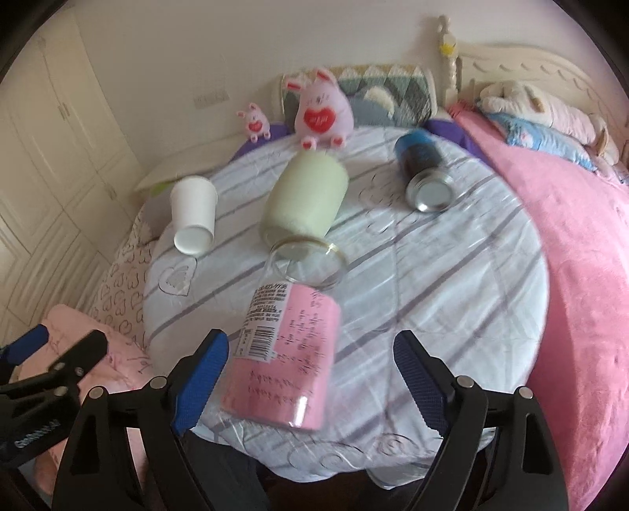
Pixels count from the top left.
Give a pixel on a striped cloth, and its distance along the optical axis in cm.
(452, 283), 19.5 cm
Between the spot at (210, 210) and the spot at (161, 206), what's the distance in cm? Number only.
102.8
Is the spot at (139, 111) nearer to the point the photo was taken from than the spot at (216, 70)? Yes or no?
No
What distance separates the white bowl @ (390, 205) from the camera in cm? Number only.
Can't see any white bowl
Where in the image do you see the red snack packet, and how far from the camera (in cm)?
Not in frame
